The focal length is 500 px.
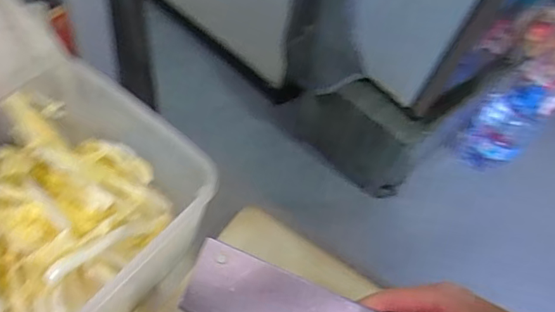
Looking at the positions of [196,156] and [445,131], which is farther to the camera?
[445,131]

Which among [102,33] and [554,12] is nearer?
[102,33]

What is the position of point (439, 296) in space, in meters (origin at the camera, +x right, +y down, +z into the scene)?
(0.117, 0.106, 0.387)

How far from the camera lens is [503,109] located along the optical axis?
5.959 ft

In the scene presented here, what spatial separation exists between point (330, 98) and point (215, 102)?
0.441m

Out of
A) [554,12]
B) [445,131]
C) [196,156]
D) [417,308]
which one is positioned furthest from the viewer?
[445,131]

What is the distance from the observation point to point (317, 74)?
1.447 meters

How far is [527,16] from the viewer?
1846 mm

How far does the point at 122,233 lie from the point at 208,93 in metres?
1.311

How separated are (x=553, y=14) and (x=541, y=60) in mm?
173

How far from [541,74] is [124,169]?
1656 millimetres

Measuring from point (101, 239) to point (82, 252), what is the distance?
0.024 metres

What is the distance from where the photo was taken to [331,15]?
1.423 metres

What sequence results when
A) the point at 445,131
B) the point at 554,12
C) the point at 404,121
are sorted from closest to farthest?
1. the point at 404,121
2. the point at 554,12
3. the point at 445,131

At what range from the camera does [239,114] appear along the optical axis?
1750 mm

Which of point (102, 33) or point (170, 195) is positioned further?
point (102, 33)

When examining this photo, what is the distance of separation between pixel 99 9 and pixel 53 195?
25.8 cm

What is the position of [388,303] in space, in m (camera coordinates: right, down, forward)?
(0.083, 0.114, 0.393)

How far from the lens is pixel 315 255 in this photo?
1.786 ft

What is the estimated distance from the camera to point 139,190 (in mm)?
523

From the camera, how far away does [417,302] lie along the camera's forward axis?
38.8 centimetres

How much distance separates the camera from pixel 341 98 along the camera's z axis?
4.757 feet

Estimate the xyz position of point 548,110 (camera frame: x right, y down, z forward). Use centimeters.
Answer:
(90.3, -14.7, 187.8)
